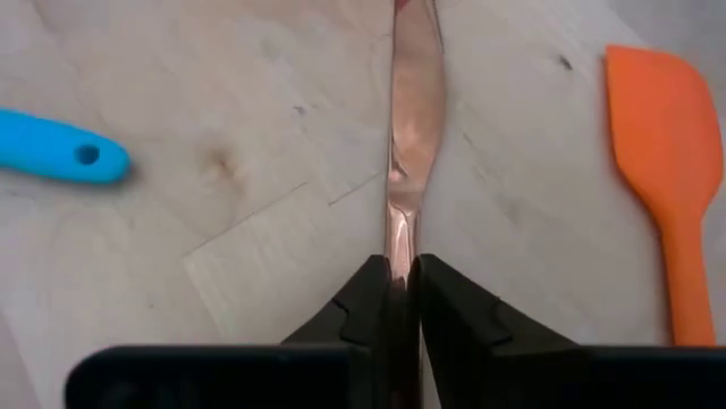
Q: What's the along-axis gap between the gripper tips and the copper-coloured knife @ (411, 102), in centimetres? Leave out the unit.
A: 3
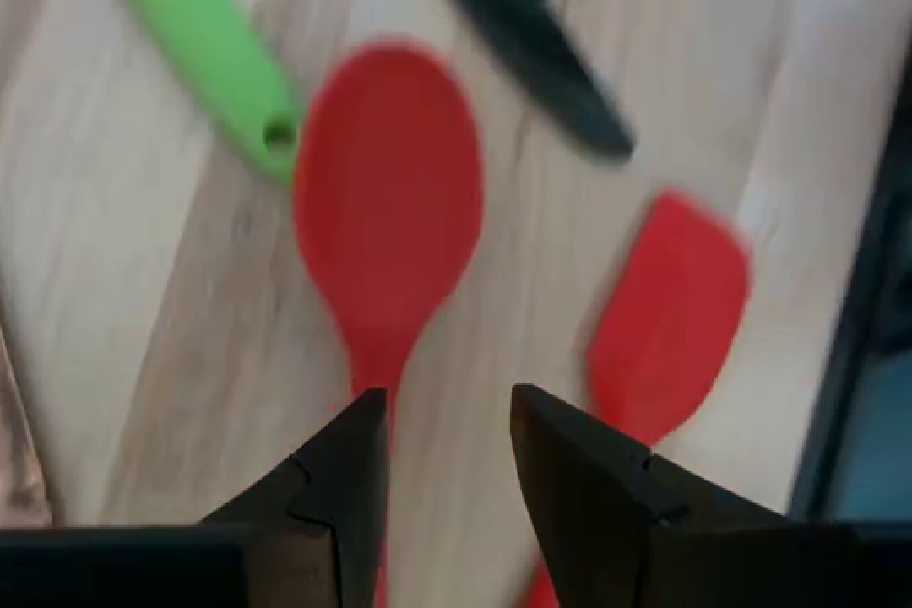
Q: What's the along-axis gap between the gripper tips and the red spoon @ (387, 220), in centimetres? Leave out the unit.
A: 2
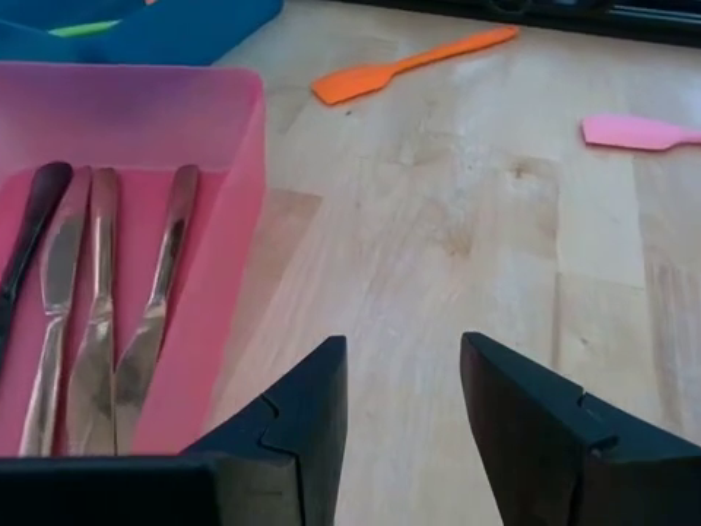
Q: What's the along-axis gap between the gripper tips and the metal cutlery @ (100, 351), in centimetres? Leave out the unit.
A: 10
